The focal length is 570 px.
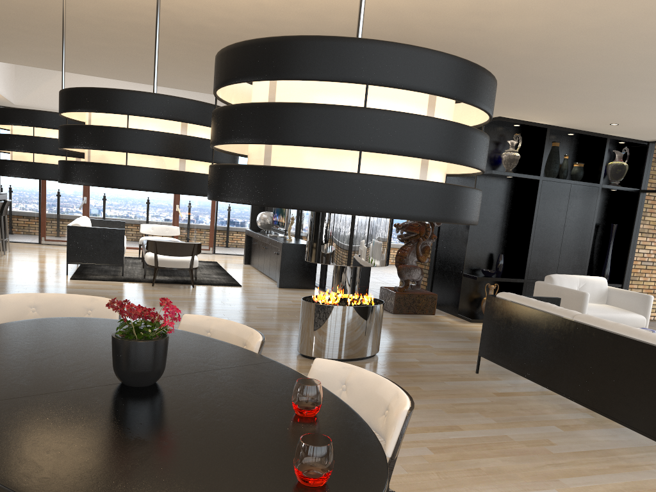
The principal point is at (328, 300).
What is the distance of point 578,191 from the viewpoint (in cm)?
794

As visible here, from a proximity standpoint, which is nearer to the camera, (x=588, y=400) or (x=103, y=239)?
(x=588, y=400)

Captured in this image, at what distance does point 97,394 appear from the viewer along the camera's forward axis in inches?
70.3

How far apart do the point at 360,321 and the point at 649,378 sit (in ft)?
7.92

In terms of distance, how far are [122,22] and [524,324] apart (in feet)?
13.6

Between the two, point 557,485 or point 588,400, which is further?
point 588,400

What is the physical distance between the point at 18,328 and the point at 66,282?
591 cm

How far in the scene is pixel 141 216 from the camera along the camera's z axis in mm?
14385

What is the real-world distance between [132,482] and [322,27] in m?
3.92

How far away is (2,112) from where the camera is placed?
2.18 meters

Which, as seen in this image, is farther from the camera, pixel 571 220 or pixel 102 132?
pixel 571 220

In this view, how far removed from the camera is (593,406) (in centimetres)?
396

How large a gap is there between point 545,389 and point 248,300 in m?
4.23

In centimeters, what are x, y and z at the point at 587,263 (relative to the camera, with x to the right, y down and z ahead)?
(379, -53, 824)

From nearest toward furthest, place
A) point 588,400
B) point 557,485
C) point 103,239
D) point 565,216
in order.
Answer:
point 557,485 < point 588,400 < point 565,216 < point 103,239

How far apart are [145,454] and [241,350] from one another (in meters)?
1.04

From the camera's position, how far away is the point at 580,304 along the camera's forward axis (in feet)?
20.1

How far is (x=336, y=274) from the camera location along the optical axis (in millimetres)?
5310

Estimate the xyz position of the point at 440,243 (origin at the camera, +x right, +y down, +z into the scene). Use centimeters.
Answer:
(171, -86, 859)

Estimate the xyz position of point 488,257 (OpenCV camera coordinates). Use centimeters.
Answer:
(229, -61, 807)

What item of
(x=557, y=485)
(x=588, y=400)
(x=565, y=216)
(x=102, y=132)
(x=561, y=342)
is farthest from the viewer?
(x=565, y=216)

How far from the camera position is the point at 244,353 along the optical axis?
2.40 m

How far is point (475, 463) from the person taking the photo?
3.35 meters
